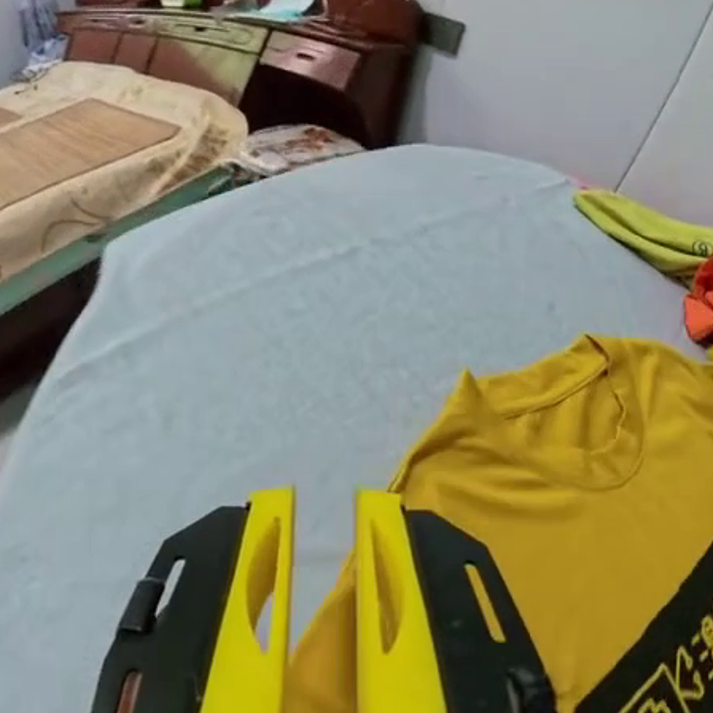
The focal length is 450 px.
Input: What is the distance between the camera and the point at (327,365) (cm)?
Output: about 32.2 cm
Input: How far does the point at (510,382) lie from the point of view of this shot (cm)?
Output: about 34.1 cm
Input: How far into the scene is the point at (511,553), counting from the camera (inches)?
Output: about 9.7 in
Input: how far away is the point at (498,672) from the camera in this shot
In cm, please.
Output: about 6.4 cm
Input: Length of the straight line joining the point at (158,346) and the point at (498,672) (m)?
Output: about 0.305 m
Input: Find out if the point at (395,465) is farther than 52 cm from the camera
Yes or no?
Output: no
